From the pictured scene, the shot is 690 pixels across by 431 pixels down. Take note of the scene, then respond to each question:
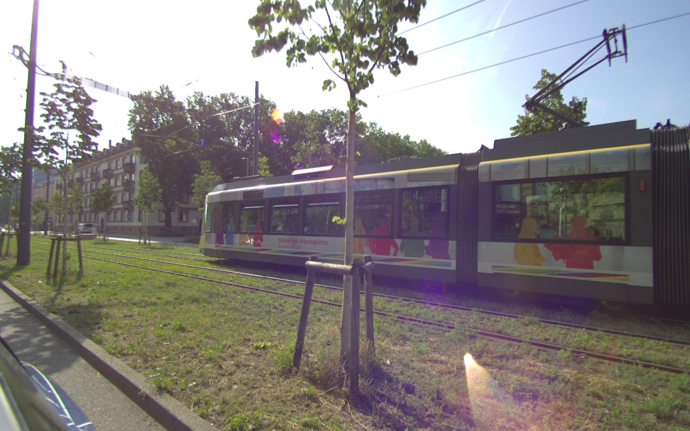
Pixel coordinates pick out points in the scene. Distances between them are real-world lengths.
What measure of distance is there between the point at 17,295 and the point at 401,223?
327 inches

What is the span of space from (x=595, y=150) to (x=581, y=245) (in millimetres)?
1725

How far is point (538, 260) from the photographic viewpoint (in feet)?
23.5

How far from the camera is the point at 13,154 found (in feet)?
53.3

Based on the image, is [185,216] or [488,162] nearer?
[488,162]

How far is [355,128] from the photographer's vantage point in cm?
338

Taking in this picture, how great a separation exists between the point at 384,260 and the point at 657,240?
542 cm

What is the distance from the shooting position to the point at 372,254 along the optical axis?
9678 millimetres

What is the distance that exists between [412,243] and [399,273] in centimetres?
82

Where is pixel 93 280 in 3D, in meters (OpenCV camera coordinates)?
(-6.67, 1.68, 9.44)

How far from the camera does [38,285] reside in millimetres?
8257

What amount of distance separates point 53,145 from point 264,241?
21.2 ft

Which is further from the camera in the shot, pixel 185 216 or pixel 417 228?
pixel 185 216

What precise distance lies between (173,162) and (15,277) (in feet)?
141

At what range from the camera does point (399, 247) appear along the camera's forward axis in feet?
30.1

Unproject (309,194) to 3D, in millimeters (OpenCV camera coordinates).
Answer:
(-1137, -658, 11392)

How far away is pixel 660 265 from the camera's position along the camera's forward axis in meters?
6.00

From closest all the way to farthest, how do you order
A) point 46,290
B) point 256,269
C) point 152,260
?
point 46,290, point 256,269, point 152,260

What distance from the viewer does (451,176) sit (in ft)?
27.7

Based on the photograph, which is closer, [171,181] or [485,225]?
[485,225]

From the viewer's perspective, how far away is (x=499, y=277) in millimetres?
7570

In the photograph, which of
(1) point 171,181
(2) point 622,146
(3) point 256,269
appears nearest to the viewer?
(2) point 622,146

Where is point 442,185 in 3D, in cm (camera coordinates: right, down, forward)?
(230, -68, 856)
